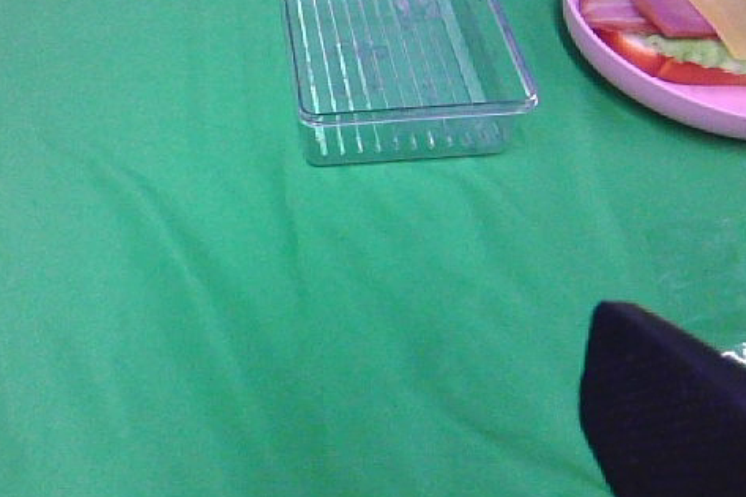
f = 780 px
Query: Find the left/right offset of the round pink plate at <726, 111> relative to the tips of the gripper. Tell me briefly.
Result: From here, 0.265m right.
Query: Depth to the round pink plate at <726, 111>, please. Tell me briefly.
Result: 0.448m, roughly.
